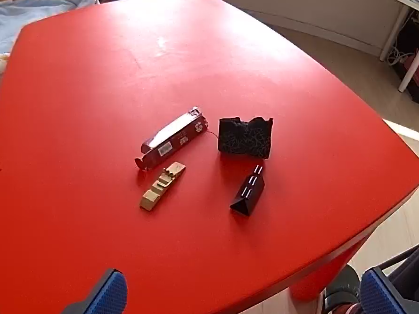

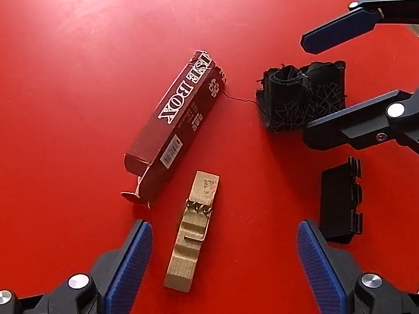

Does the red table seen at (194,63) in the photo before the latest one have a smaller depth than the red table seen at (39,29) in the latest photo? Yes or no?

no

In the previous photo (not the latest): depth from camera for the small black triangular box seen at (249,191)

24.2 cm

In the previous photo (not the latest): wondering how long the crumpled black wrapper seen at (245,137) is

5.4 cm

